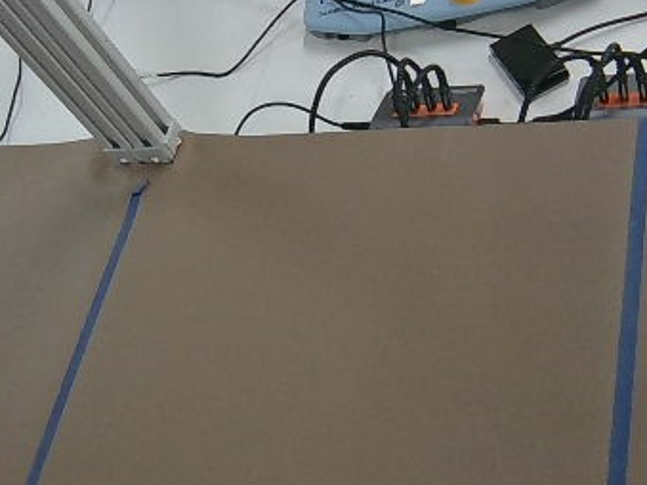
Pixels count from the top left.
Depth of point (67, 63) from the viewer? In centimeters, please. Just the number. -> 64.8
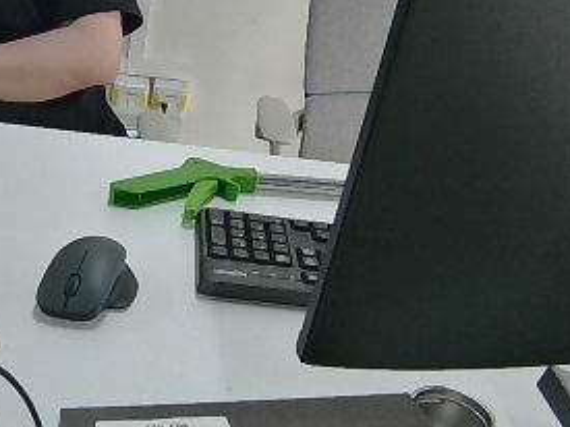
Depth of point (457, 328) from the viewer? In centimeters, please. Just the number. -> 53.5
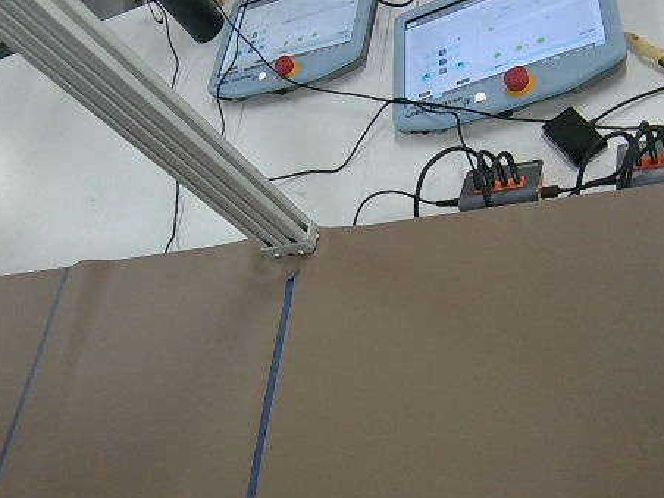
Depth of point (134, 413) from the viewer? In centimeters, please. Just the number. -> 78.9
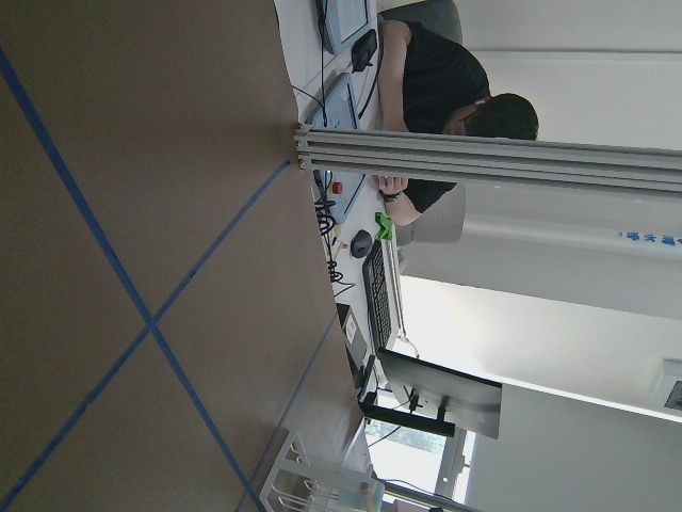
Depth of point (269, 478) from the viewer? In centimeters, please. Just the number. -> 87.5
